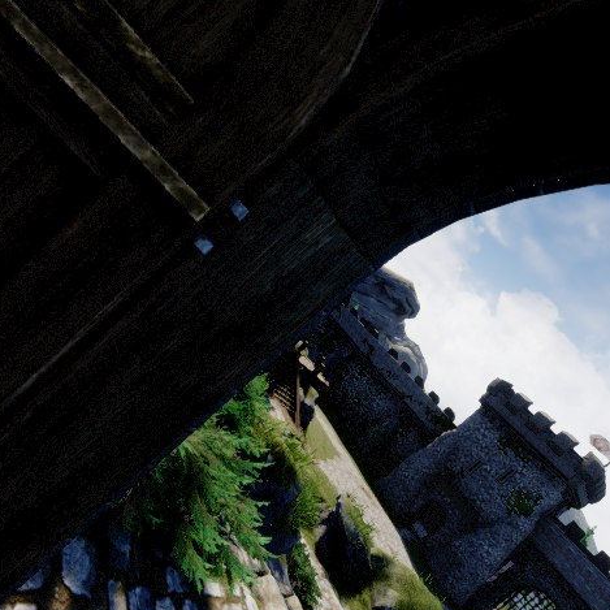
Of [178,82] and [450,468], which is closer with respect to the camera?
[178,82]

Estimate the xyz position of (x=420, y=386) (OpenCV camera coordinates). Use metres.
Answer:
(15.51, 10.97, 55.39)

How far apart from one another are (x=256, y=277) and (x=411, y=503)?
46.5 meters

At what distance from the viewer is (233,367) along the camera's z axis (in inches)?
40.3

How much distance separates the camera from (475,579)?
3558 cm

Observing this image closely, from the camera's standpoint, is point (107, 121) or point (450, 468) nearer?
point (107, 121)

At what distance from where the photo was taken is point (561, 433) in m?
37.1

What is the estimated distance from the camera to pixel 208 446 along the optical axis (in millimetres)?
2966

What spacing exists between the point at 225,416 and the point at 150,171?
4686 millimetres

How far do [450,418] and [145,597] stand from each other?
2092 inches

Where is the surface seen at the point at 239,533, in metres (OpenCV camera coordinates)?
(-0.51, 1.81, 3.26)

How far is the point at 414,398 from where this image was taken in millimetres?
49958

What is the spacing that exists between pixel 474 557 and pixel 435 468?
8127 millimetres

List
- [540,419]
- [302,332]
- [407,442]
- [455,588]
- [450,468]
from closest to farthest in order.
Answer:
[302,332] < [455,588] < [540,419] < [450,468] < [407,442]

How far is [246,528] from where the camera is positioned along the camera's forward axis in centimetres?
327

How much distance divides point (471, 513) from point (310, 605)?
32.0 metres

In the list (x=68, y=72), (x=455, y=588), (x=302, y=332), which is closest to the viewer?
(x=68, y=72)

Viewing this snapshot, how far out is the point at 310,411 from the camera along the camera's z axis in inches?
1315

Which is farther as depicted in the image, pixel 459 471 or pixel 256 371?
pixel 459 471

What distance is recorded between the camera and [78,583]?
2.14 m

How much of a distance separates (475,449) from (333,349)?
81.5ft

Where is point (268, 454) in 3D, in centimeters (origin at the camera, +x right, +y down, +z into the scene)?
(-71, 295, 815)

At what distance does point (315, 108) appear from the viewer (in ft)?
2.18
